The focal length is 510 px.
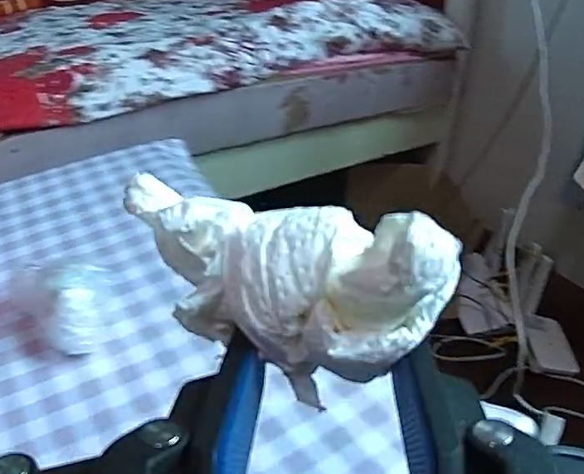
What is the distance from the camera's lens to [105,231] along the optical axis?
1.503 feet

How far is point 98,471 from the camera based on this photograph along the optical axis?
0.222 ft

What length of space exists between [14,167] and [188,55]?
0.986 feet

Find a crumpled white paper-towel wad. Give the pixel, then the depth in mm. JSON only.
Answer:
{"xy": [316, 283], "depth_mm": 104}

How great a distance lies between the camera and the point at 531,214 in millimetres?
1033

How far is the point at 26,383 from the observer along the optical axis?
30.8 centimetres

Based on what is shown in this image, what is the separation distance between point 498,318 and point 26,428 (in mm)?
891

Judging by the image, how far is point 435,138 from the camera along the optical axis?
111.3cm

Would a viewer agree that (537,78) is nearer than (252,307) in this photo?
No

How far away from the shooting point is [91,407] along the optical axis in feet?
0.976

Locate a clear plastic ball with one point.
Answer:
[71, 312]

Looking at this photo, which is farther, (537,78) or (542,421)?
(537,78)

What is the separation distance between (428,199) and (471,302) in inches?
11.11

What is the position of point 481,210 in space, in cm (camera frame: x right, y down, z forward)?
(44.7, -6.1, 114.3)

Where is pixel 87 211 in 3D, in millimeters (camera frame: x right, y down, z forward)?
(-207, -24, 485)

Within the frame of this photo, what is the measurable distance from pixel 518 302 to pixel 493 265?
15.5 centimetres

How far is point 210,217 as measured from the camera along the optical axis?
116mm

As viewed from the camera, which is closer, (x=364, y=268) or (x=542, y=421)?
(x=364, y=268)

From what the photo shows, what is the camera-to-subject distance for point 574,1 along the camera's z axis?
786 millimetres
